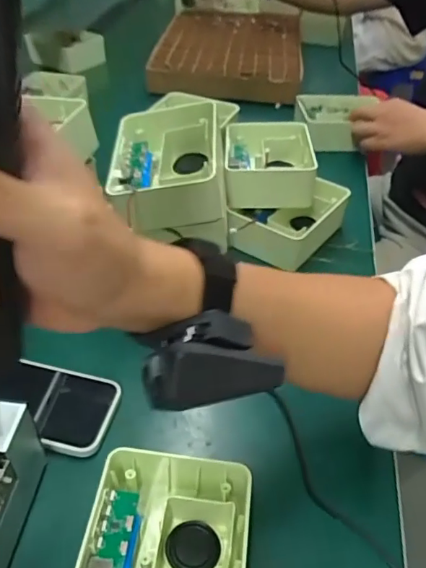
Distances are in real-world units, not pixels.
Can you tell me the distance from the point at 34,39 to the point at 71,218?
1146 millimetres

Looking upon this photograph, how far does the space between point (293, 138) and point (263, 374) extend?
0.485 m

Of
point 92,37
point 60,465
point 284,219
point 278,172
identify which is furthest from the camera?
point 92,37

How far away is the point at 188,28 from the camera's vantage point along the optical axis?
115.6cm

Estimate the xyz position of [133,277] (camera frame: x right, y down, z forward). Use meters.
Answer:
(-0.034, -0.002, 0.215)

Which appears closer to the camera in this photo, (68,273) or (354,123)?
(68,273)

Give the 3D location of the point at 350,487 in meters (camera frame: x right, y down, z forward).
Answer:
(0.112, 0.166, 0.394)

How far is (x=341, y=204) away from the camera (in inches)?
24.85

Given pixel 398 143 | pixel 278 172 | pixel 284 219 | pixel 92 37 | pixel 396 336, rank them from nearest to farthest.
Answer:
pixel 396 336
pixel 278 172
pixel 284 219
pixel 398 143
pixel 92 37

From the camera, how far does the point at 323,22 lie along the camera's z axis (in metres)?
1.220

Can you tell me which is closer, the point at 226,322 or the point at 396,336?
the point at 226,322

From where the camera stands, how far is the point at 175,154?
0.569m

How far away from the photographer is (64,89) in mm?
921

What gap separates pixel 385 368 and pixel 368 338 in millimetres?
23

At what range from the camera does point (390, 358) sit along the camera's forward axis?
0.329m

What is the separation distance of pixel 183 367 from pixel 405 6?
103.6 cm

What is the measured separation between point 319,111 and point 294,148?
10.55 inches

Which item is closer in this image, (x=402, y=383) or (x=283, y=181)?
(x=402, y=383)

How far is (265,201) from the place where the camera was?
1.977 ft

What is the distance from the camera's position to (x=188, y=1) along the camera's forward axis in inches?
47.81

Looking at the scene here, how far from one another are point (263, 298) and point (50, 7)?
1.505 metres

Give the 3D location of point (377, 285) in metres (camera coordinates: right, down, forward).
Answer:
(0.113, 0.002, 0.349)

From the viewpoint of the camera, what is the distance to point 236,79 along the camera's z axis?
0.941 meters
